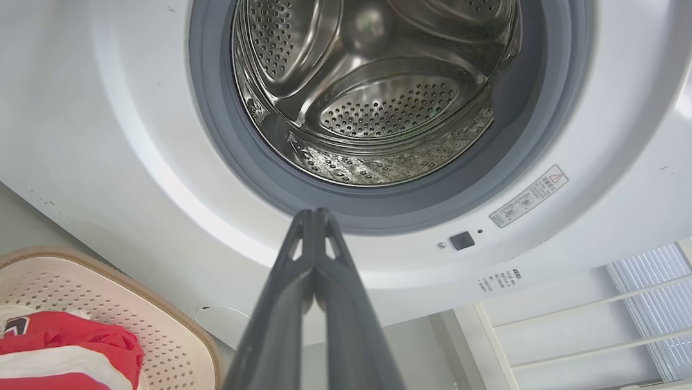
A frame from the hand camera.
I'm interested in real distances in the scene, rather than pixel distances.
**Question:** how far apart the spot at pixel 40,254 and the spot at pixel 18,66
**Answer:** 190 mm

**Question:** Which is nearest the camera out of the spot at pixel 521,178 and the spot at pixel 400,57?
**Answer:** The spot at pixel 521,178

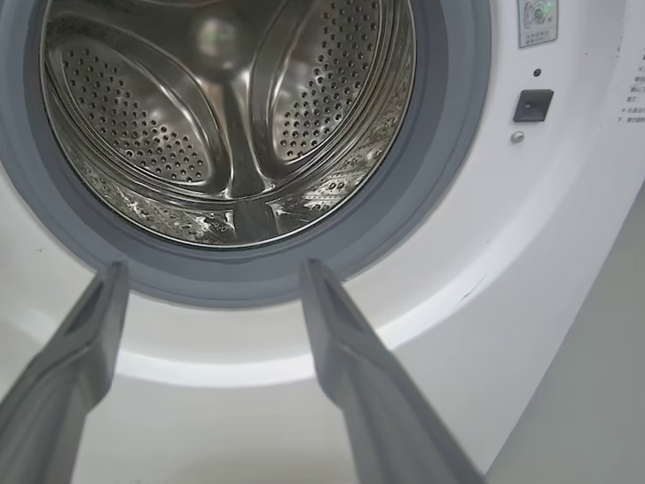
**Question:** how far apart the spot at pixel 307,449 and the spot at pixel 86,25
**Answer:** 627 mm

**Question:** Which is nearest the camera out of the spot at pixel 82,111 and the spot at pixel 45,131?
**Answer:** The spot at pixel 45,131

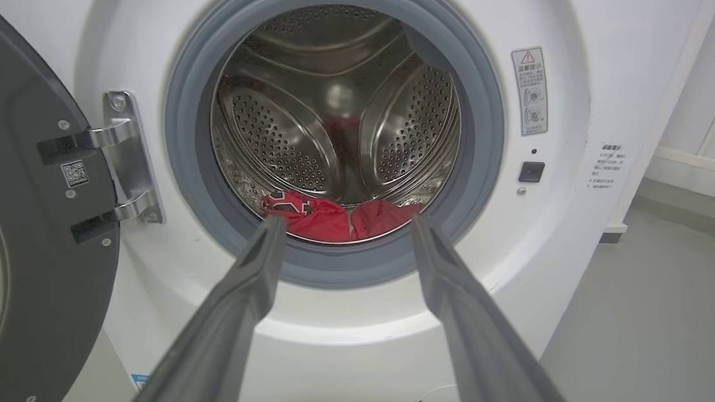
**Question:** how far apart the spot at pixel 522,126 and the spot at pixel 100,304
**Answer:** 452 mm

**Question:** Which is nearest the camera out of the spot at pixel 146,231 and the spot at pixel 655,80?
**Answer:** The spot at pixel 655,80

